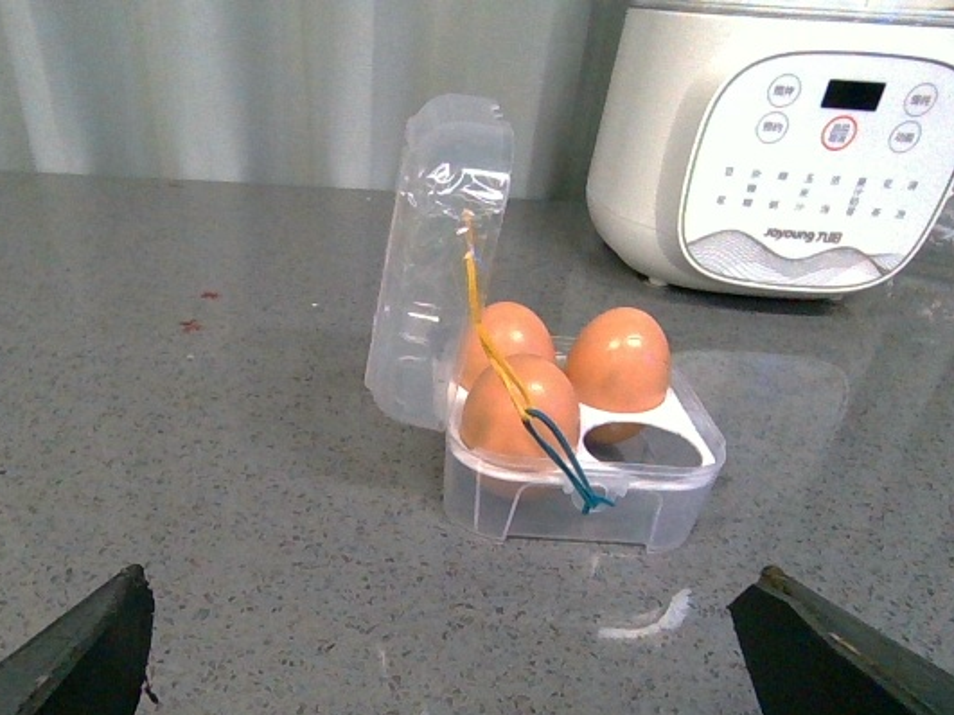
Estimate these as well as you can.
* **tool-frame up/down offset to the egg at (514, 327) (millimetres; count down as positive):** 32
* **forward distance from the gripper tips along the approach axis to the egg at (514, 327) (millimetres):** 186
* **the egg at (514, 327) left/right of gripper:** right
